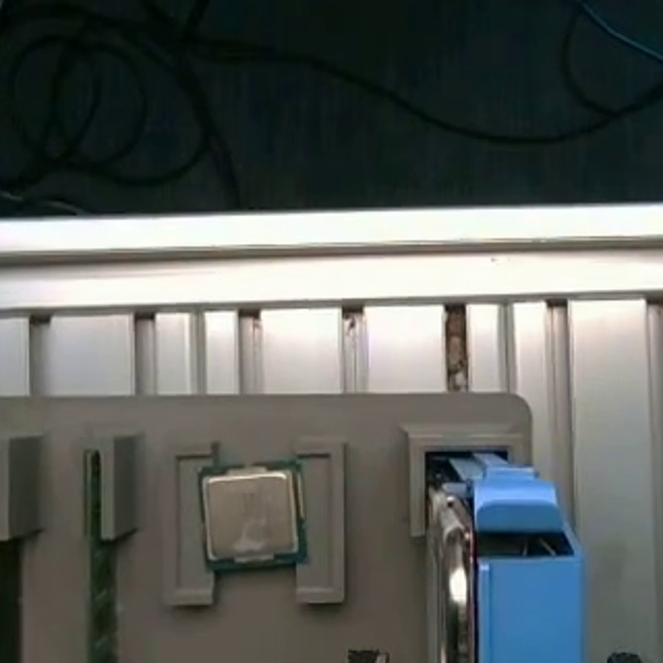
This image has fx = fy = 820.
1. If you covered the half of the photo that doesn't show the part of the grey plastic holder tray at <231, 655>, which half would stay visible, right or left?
Left.
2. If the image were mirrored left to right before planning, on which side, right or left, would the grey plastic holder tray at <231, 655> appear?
Right.
